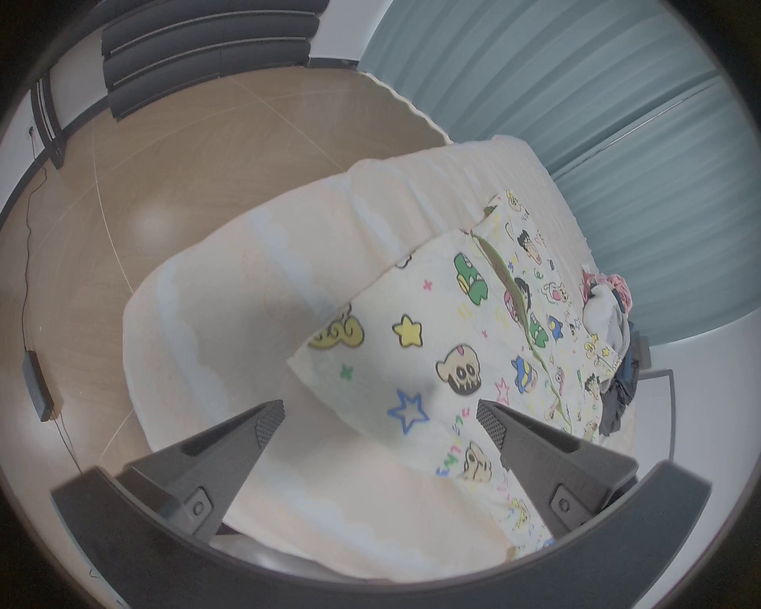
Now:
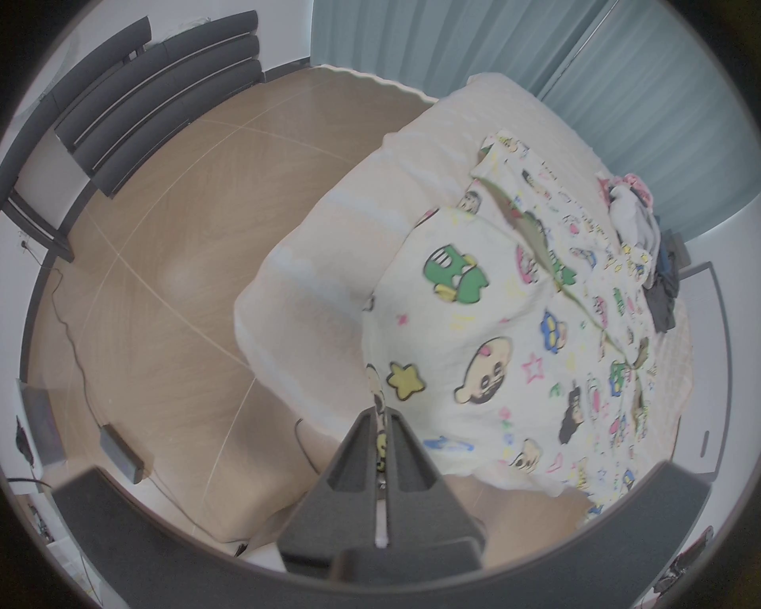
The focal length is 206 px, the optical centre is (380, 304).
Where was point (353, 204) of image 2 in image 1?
[263, 234]
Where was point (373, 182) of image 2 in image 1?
[304, 212]
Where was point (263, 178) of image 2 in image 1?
[256, 160]
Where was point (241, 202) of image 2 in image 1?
[224, 176]
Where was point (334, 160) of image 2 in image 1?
[333, 168]
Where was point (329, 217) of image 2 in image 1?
[229, 242]
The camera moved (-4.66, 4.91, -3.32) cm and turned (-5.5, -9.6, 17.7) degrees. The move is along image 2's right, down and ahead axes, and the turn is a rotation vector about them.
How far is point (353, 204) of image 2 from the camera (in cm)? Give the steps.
In image 1: (263, 234)
Lens distortion: too large to triangulate
Depth ≈ 16.4 cm
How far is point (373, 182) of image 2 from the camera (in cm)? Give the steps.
In image 1: (304, 212)
Lens distortion: too large to triangulate
Depth ≈ 17.4 cm
